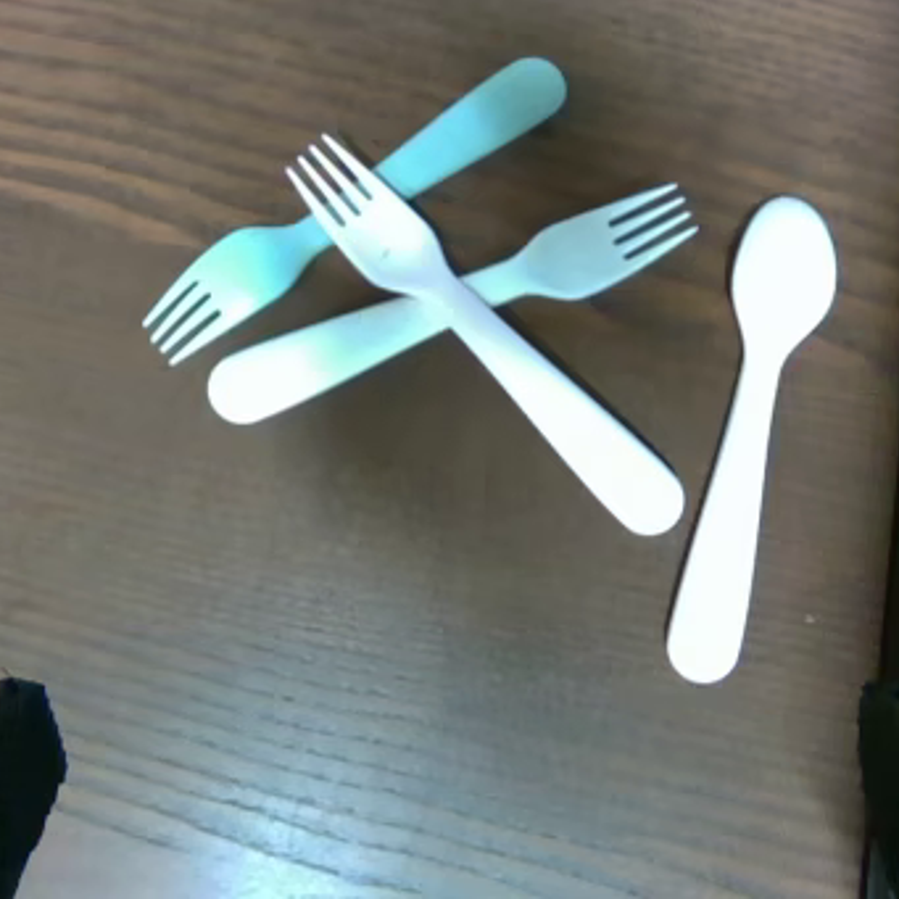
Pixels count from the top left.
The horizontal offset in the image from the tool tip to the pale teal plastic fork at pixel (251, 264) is 6.1 centimeters to the left.
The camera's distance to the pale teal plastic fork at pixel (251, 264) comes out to 26.8 centimeters.
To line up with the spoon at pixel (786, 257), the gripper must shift right.
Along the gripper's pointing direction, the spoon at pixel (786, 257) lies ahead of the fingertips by 20.6 centimeters.
